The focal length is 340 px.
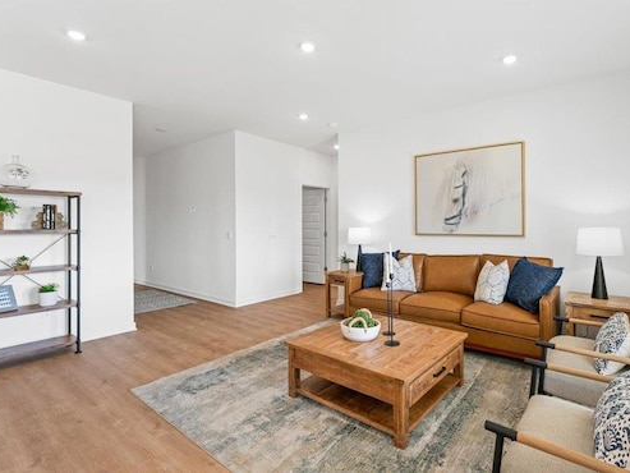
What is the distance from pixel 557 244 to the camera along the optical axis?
135 inches

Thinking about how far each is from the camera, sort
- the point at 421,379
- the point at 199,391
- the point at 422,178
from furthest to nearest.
the point at 422,178
the point at 199,391
the point at 421,379

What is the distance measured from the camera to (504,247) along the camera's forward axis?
3.78 m

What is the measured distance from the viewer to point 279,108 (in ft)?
14.3

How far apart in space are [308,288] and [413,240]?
288 cm

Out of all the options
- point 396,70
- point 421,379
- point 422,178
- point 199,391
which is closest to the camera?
point 421,379

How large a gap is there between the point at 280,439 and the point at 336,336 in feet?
2.53

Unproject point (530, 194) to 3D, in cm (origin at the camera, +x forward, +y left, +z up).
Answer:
(360, -241, 46)

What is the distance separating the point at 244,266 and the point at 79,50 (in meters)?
3.28

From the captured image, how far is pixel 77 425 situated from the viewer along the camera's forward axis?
236 centimetres

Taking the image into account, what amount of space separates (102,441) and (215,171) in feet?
13.9

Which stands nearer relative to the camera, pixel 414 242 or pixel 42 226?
pixel 42 226

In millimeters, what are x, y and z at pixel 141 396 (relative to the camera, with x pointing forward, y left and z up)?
(2682, 1260, -1180)

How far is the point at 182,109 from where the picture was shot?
451 cm

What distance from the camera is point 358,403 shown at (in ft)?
7.59

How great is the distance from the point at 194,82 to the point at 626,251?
4.64 meters

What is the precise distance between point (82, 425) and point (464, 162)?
427 centimetres

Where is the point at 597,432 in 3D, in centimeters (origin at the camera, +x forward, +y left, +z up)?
(119, -106, -74)

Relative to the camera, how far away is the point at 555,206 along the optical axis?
11.3ft

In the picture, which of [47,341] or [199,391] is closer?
[199,391]

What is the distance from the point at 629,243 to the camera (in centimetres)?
304

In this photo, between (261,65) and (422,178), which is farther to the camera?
(422,178)

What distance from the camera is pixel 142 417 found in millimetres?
2406
